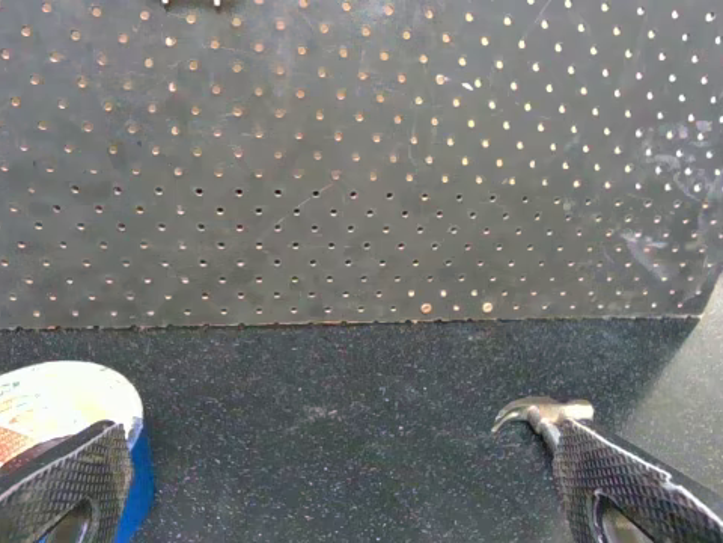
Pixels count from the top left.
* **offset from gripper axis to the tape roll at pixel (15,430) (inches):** left: 6.8, down: 4.6
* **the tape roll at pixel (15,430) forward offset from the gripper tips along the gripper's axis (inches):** 4.3
